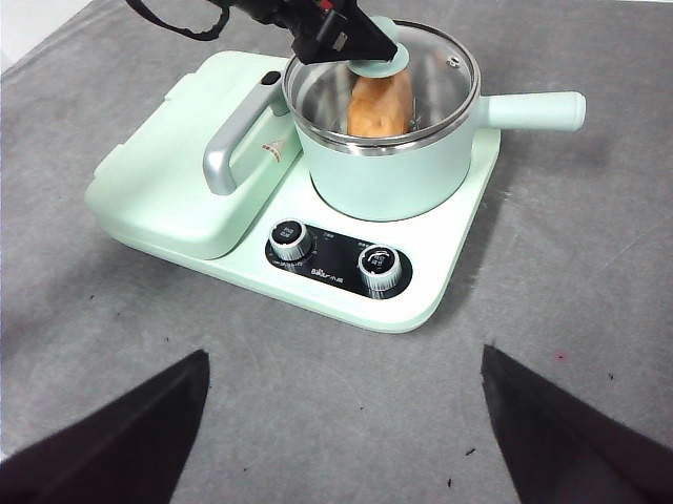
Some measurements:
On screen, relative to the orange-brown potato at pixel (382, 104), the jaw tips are lower.
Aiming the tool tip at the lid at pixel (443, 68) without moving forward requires 3.2 inches right and 2.8 inches up.
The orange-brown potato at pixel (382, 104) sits 15.1 inches from the camera.
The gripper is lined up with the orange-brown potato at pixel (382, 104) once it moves 1.2 inches right and 1.7 inches up.
